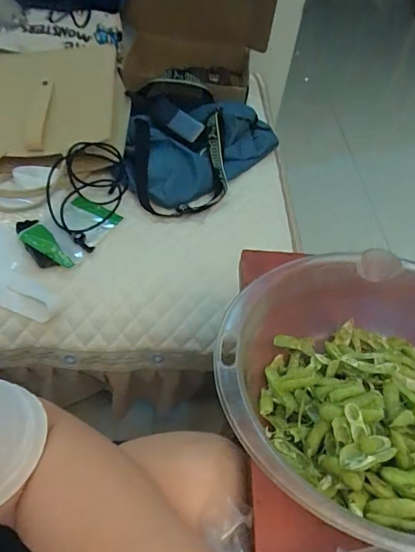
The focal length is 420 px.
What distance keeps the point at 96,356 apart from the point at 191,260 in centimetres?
24.1

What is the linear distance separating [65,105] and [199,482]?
1.014m

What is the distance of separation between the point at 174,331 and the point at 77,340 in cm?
16.7

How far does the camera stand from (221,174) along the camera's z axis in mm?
890

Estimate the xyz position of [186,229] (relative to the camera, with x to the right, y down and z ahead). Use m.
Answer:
(-0.041, -0.091, 0.823)

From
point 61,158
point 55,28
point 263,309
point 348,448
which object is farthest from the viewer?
point 55,28

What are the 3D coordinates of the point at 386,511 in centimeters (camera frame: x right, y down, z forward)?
(12.6, 16.7, 29.7)

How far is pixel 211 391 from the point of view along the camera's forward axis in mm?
813

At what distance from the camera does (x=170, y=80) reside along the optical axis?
949mm

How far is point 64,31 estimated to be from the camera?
102.5 cm

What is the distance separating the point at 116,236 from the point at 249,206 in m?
0.275

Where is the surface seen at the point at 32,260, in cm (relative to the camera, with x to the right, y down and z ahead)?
(-30.5, -2.6, 73.4)

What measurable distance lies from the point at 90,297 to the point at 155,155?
0.355 meters

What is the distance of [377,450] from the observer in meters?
0.310

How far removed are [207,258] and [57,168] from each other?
340mm

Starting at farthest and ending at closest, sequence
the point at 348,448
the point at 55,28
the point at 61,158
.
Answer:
the point at 55,28 → the point at 61,158 → the point at 348,448

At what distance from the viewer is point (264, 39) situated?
1.073 meters

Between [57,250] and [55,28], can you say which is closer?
[57,250]

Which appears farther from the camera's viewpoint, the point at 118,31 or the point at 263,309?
the point at 118,31

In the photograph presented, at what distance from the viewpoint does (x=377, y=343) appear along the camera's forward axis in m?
0.414

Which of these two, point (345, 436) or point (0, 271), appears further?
point (0, 271)

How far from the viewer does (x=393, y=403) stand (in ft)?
1.115

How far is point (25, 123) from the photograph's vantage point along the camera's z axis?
44.03 inches
